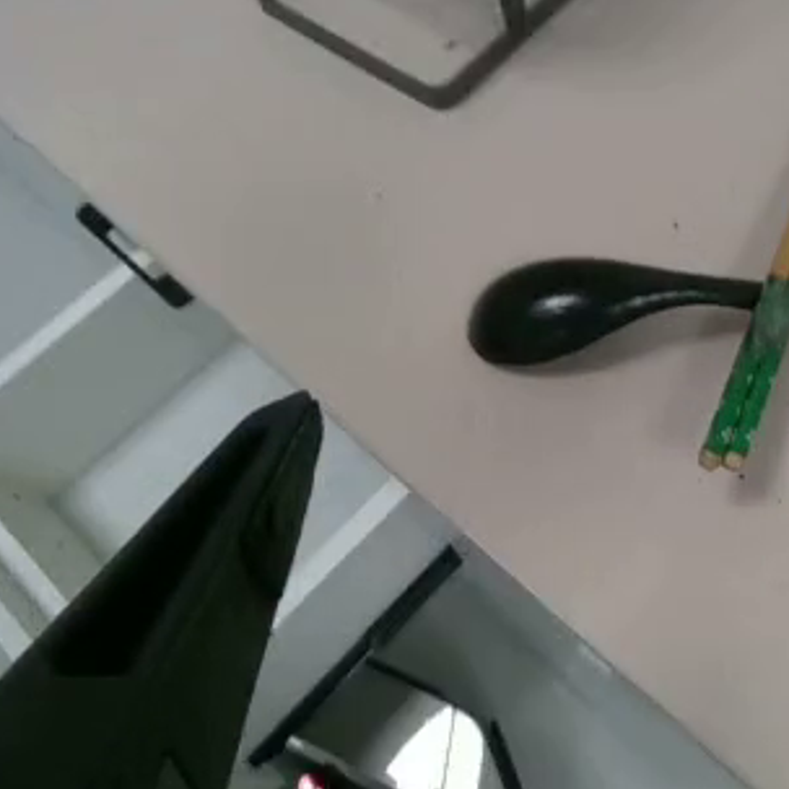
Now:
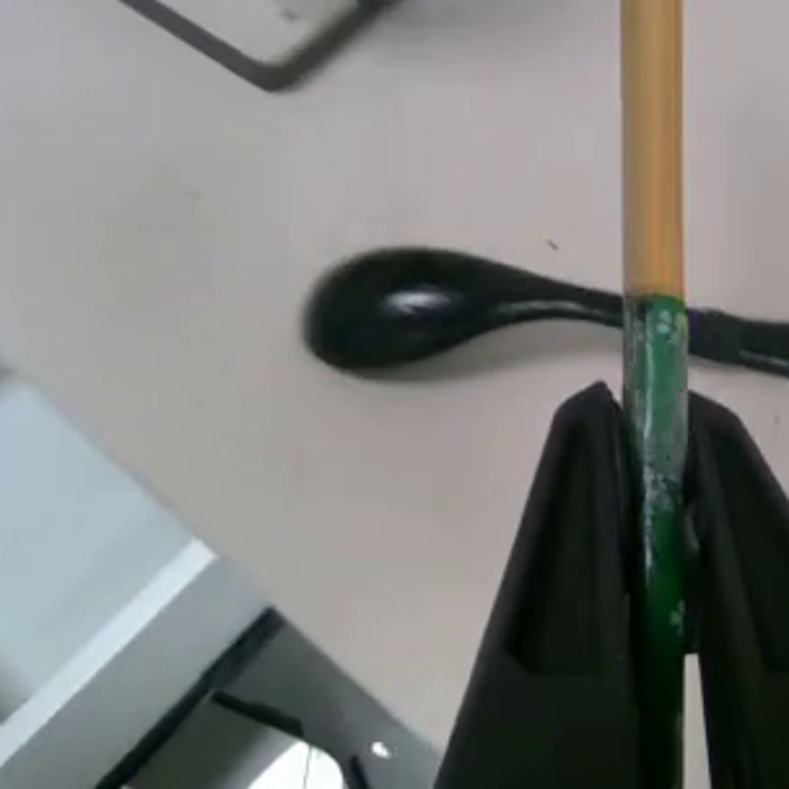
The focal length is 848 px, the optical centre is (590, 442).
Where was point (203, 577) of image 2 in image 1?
[370, 540]
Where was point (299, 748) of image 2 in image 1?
[445, 711]
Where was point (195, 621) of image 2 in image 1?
[362, 581]
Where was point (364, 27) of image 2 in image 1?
[515, 50]
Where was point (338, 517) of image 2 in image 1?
[503, 454]
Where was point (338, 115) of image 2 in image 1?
[495, 127]
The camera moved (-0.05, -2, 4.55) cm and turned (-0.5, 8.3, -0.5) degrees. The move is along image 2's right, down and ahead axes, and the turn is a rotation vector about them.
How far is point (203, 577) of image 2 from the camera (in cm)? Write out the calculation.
In image 1: (370, 540)
Lens distortion: small
Corrected for the turn = (370, 540) rotated by (0.5, -8.3, 0.5) degrees = (232, 535)
Shift in y = 535 - 577 = -42 px
Pixels from centre = 535 - 442 = 93 px
Depth = (focal length * move down - pixels from centre * move ahead) / shift = (848 * (-2) - 93 * 4.55) / (-42) = (-1696 - 423.15) / (-42) = -2119.15 / (-42) = 50.5 cm
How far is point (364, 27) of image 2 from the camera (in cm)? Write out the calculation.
In image 1: (515, 50)
Lens distortion: small
Corrected for the turn = (515, 50) rotated by (0.5, -8.3, 0.5) degrees = (392, 30)
Shift in x = 392 - 364 = 28 px
Pixels from centre = 392 - 590 = -198 px
Depth = (focal length * move right - pixels from centre * move ahead) / shift = (848 * (-0.05) - (-198) * 4.55) / 28 = (-42.4 - (-900.9)) / 28 = 858.5 / 28 = 30.7 cm
